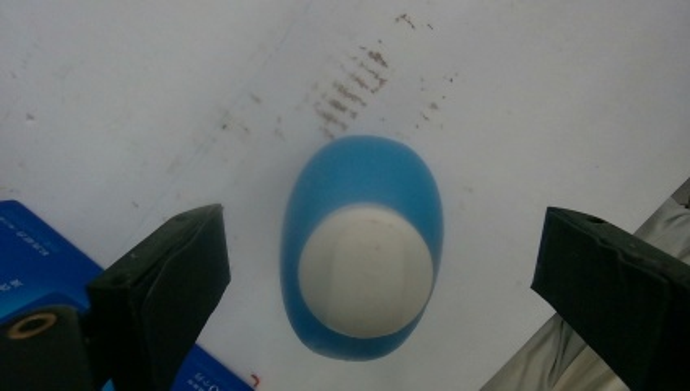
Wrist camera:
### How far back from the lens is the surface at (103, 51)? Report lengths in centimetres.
26.0 cm

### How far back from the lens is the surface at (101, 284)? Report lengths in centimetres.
6.0 cm

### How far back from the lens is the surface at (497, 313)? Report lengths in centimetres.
28.2 cm

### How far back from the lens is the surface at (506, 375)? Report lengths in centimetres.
41.3 cm

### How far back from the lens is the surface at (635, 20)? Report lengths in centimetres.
25.5 cm

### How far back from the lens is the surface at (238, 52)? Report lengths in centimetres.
26.0 cm

